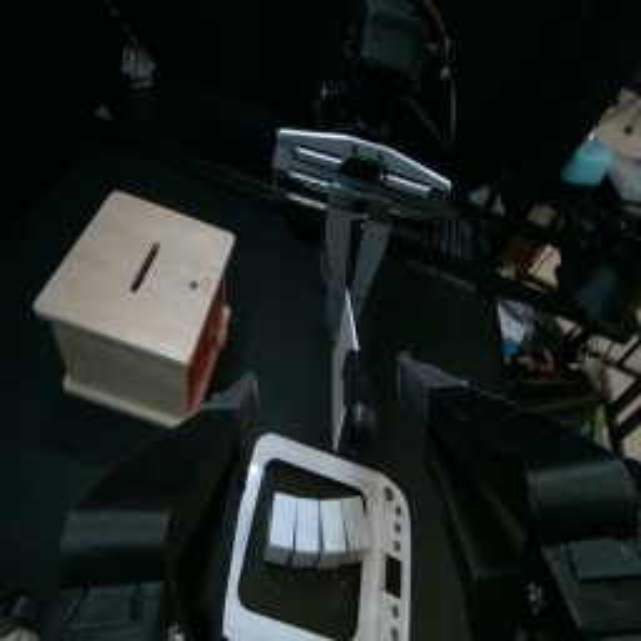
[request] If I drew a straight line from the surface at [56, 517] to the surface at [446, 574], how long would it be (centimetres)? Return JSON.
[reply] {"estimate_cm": 41.9}
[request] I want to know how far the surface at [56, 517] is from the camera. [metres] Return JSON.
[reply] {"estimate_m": 0.389}
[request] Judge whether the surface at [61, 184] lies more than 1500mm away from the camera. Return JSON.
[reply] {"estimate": false}
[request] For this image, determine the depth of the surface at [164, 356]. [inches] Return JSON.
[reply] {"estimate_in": 14.9}
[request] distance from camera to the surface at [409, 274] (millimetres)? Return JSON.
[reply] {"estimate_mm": 684}
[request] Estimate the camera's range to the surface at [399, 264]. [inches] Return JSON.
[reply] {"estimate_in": 27.2}
